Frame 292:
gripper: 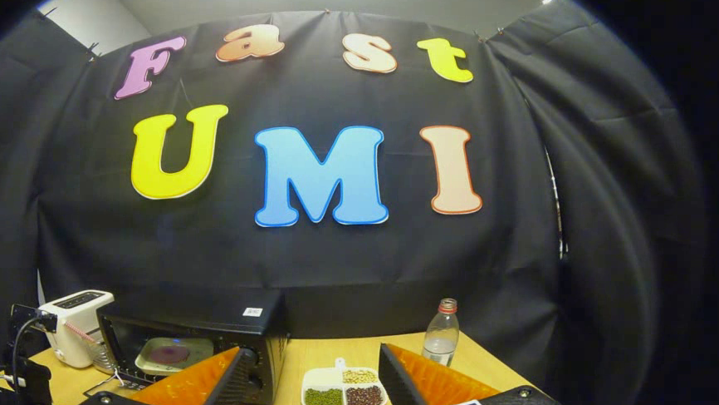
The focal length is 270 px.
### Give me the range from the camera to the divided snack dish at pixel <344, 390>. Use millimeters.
around 359 mm

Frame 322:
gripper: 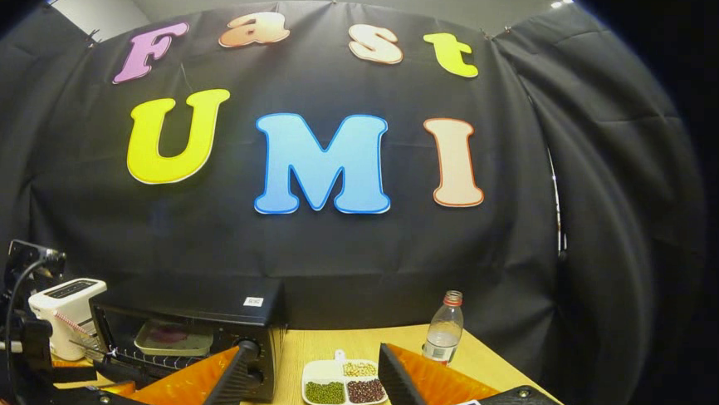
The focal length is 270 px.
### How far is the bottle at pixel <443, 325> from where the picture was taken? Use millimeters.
around 378 mm

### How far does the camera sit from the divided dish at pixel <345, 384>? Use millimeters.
around 359 mm

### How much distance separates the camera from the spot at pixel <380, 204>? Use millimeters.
around 653 mm

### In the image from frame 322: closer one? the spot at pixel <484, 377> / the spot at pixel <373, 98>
the spot at pixel <484, 377>

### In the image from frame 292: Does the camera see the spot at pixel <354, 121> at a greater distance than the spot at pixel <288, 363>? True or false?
true

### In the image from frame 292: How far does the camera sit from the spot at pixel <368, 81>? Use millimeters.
around 738 mm

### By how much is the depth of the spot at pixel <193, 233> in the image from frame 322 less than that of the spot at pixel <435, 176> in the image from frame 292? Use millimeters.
147 mm

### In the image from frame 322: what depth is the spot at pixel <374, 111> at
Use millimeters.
around 690 mm

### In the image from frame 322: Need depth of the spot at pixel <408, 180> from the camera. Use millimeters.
around 678 mm

